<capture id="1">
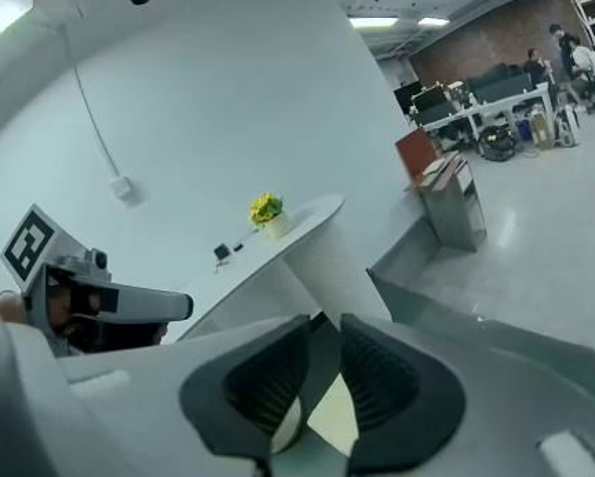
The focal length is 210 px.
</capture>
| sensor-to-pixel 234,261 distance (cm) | 87 |
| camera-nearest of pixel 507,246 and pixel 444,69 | pixel 507,246 |
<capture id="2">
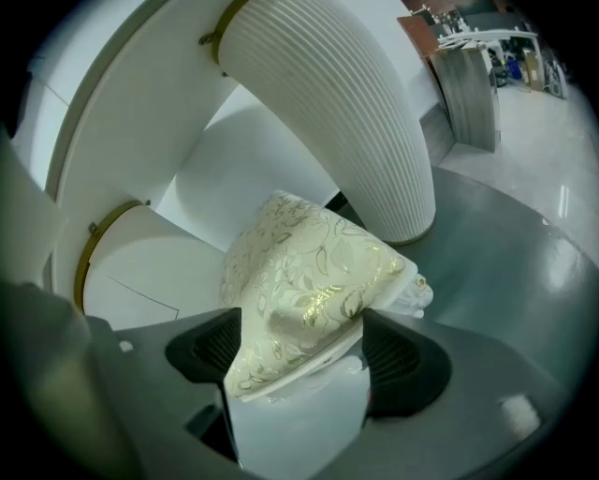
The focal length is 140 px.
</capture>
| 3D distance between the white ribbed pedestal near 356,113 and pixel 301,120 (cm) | 10 |
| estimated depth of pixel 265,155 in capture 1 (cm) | 111 |
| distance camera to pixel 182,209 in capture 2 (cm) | 53 |
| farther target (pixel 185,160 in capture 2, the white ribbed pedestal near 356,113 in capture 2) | pixel 185,160 in capture 2 |
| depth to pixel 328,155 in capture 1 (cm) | 124 |
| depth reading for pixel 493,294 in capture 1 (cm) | 97 |
